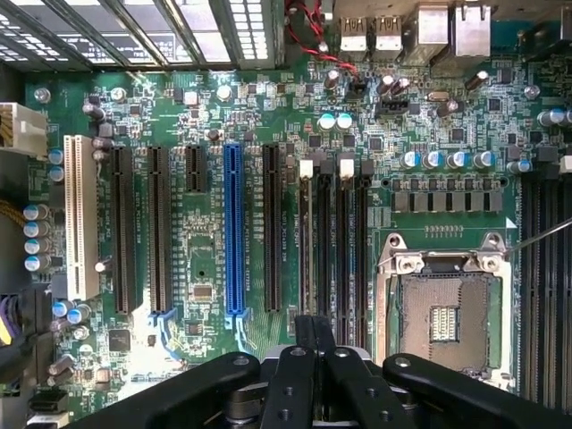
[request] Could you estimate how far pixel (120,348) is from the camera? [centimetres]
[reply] 19.7 centimetres.
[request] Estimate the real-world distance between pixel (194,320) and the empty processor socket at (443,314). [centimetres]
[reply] 14.0 centimetres.
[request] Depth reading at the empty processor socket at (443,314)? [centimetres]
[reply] 19.5 centimetres.
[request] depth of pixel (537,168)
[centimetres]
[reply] 19.3 centimetres.
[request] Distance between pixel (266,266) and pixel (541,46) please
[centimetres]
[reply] 18.7 centimetres.
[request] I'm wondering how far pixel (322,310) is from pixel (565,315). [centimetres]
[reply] 13.7 centimetres.
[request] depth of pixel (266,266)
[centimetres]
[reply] 19.3 centimetres.
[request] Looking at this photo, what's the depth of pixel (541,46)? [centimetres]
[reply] 18.4 centimetres.
